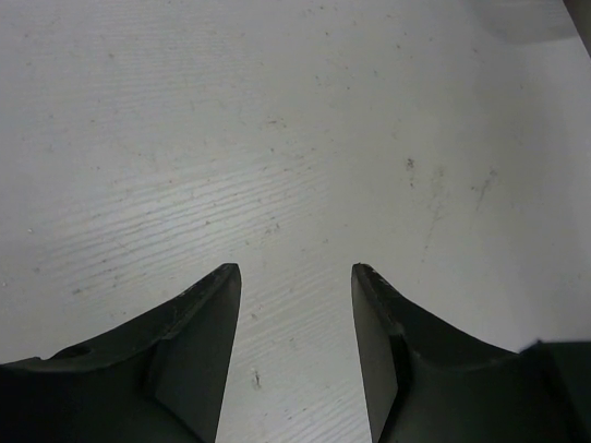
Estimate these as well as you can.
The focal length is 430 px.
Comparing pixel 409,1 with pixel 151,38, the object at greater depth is pixel 409,1.
